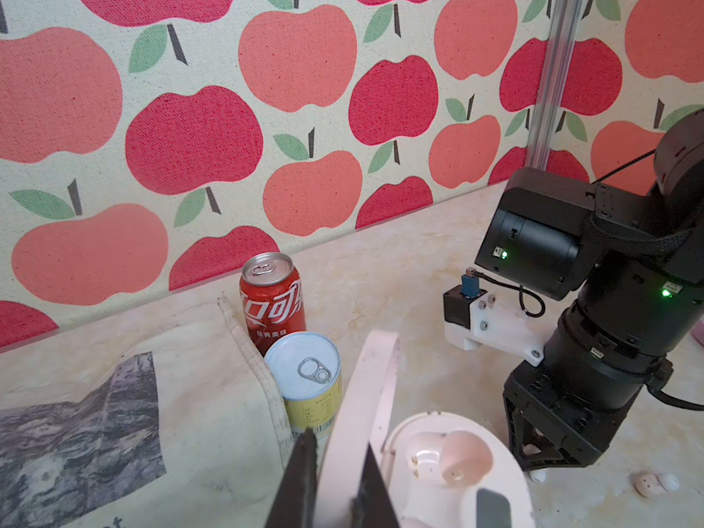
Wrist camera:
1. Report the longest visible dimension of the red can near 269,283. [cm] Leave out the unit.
8.5
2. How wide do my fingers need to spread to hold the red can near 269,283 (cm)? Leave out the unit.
6.0
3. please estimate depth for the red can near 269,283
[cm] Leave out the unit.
37.4
